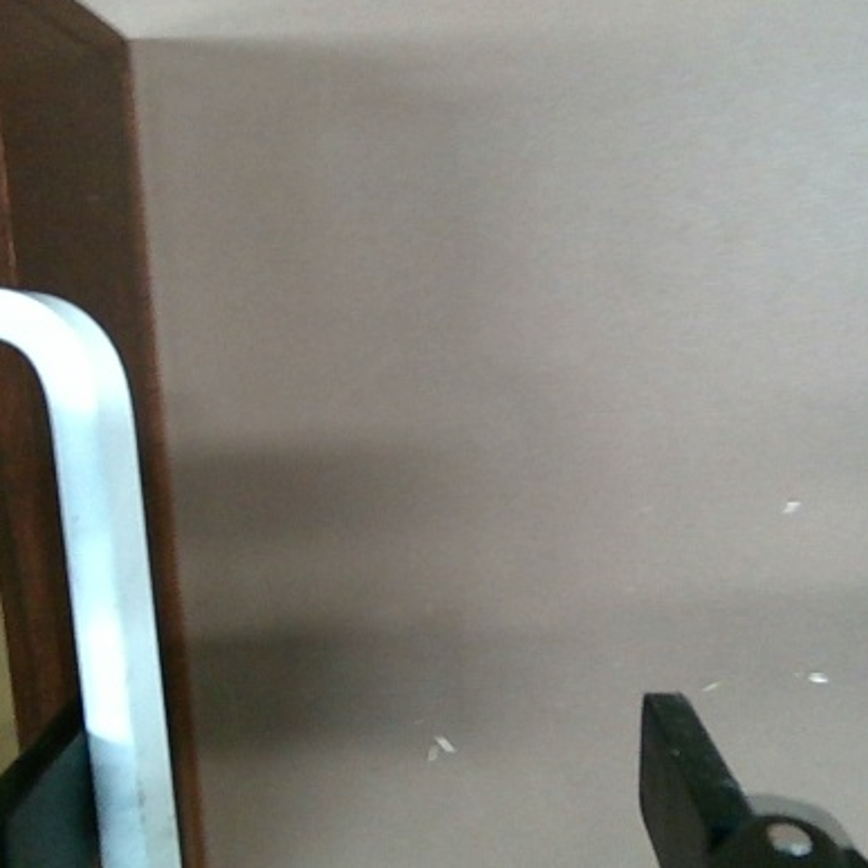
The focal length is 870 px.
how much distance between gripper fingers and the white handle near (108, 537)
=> About 6.9 centimeters straight-line.
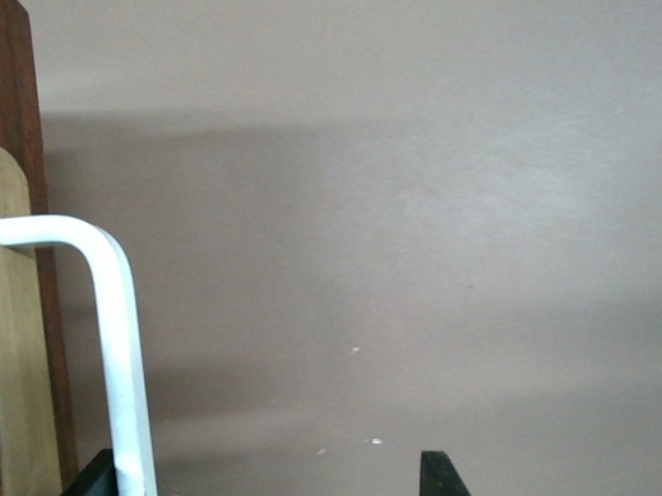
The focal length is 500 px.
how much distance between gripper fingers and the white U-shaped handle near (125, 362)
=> About 6.6 centimeters straight-line.
